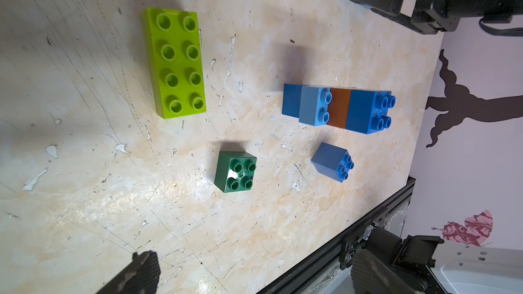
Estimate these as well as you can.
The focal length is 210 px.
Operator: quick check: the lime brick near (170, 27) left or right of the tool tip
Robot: Left for the lime brick near (170, 27).
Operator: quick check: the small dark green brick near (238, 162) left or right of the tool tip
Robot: Left for the small dark green brick near (238, 162).
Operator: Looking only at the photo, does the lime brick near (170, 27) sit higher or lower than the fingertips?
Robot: The lime brick near (170, 27) is higher in the photo.
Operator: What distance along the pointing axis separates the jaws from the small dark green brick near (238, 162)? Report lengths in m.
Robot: 0.099 m.
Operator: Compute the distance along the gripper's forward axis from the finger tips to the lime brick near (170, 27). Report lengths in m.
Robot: About 0.084 m along the axis.
